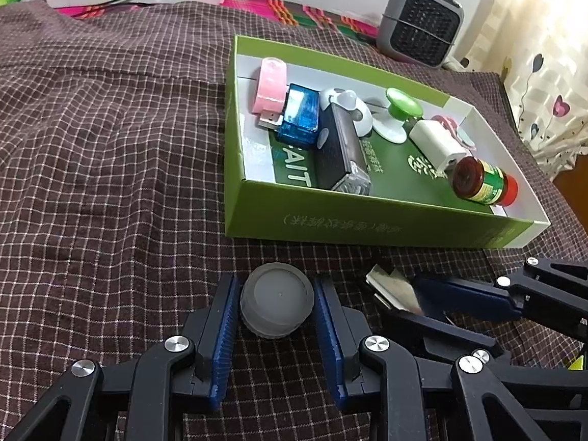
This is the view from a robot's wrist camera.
Question: right or left: where does the green label have to go to get to the pink oval case at (271,84)?
Answer: Left

Question: Hey, can you tell me if the round grey plastic cap at (276,305) is narrower than 7 centimetres? True or false?
Answer: True

Question: What displacement of the blue translucent card reader at (299,114), in camera-frame left/right, up/down and forward/back, would make it coincide with the pink oval case at (271,84)?
Answer: 1.7 centimetres to the left, 2.1 centimetres up, 0.2 centimetres forward

Question: Is the blue translucent card reader narrow enough for the jaws at an opening of 1 centimetre? True or false?
Answer: False

